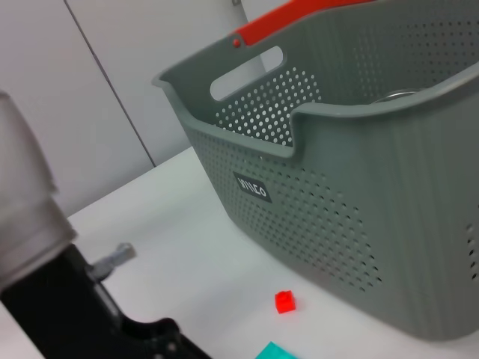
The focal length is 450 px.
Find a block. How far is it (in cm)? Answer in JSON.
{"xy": [284, 301], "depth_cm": 39.7}
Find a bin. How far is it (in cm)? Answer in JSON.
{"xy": [359, 194], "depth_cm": 26.7}
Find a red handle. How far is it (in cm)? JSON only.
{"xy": [299, 15], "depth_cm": 55.7}
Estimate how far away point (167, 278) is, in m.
0.51
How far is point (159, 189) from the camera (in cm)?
71.2
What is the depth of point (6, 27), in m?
0.67
